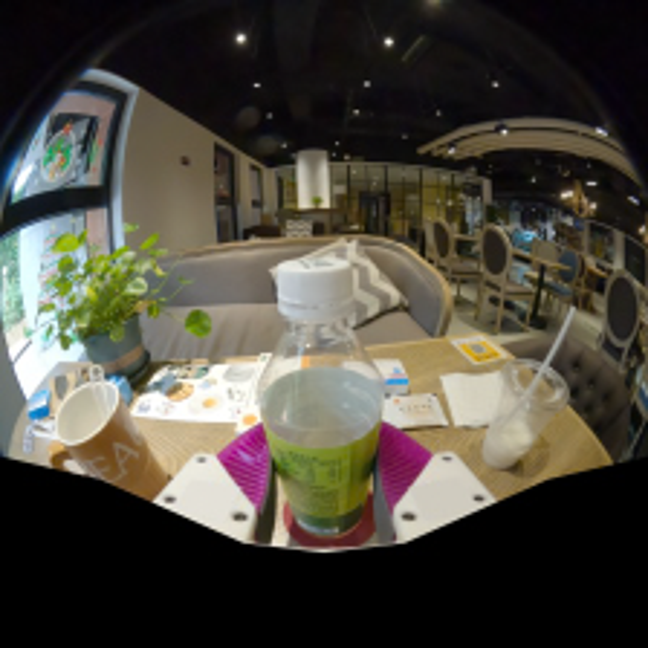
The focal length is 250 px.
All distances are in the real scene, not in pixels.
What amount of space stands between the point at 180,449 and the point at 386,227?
6.159 meters

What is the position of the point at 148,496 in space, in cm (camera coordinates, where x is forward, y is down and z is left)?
(14.2, 16.2, 16.4)

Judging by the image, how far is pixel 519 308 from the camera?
255.6cm

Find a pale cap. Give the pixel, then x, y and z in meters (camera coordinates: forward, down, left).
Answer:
(316, 287), at (0.080, -0.011, 0.003)

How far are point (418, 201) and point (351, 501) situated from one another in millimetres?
6548

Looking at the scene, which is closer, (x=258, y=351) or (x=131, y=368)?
(x=131, y=368)

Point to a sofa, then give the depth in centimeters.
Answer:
[232,302], 131.9 centimeters

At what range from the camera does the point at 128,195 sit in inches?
47.06

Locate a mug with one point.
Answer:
(96, 423)

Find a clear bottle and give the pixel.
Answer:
(322, 406)

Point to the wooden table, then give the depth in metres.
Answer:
[464, 435], 0.257 metres

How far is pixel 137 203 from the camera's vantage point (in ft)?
4.371

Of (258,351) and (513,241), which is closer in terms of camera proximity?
(258,351)

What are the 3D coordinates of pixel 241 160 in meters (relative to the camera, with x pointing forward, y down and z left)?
(3.809, -3.025, 1.569)

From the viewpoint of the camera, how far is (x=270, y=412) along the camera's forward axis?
0.089 m

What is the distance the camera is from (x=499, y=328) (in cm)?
200.7

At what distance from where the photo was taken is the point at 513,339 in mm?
1892

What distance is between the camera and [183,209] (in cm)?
211.8

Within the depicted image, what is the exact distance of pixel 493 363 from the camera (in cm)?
39.4

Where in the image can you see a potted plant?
(105, 299)

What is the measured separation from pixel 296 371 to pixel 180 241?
2.627 metres

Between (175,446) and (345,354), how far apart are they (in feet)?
0.947

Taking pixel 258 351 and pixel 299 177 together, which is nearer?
pixel 258 351
